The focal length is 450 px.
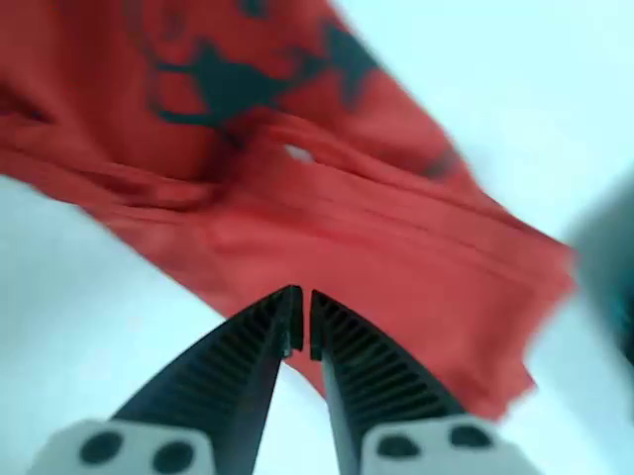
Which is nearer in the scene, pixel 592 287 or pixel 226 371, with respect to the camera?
pixel 226 371

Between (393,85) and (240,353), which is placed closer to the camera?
(240,353)

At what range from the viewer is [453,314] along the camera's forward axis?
7.29 inches

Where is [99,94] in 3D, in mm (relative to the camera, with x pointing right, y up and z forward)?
(-77, 48, 151)

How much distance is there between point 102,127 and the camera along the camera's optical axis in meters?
0.153

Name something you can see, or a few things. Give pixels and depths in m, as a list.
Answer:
- red cloth (332, 247): 0.172 m

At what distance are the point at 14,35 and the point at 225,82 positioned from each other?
0.220 ft

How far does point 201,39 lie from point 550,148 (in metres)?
0.136

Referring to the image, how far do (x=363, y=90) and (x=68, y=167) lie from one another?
105mm

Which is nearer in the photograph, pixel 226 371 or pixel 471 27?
pixel 226 371

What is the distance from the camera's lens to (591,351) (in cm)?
19.5

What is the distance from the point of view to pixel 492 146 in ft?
0.567

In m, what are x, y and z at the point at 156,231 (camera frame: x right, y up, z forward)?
(-0.062, 0.002, 0.162)

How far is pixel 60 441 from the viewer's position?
7.1 cm

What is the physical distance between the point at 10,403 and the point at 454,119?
0.657 ft

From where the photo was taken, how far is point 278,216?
16.4cm

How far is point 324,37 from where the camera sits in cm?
15.4

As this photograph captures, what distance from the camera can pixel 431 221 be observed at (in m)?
0.175
